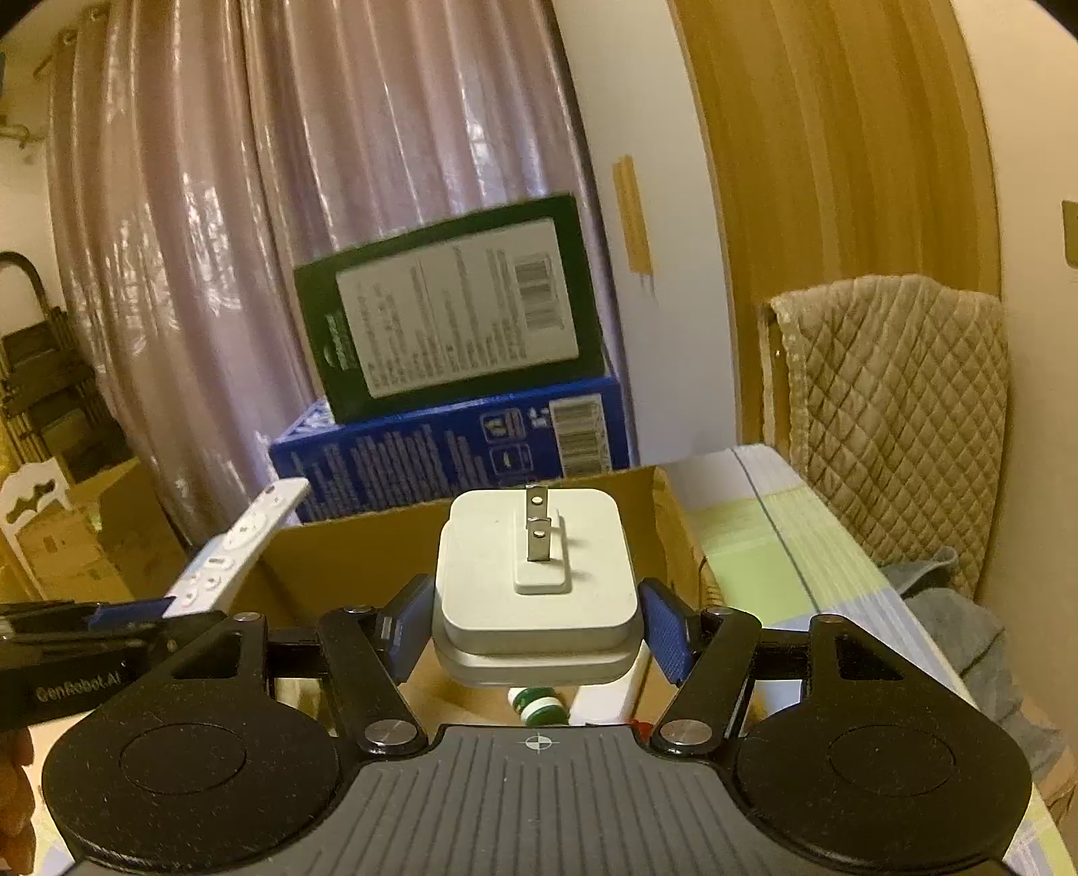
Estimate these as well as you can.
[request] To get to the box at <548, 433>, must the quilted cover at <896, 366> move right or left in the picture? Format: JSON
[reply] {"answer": "left"}
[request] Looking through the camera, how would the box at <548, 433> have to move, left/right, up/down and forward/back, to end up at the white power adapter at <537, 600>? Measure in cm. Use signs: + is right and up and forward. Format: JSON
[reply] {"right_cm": -0.7, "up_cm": -5.5, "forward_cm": -23.4}
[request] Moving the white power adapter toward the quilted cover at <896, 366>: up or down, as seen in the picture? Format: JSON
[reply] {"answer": "up"}
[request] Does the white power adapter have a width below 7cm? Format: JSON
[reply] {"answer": true}
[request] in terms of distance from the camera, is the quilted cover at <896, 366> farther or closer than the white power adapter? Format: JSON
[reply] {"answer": "farther"}
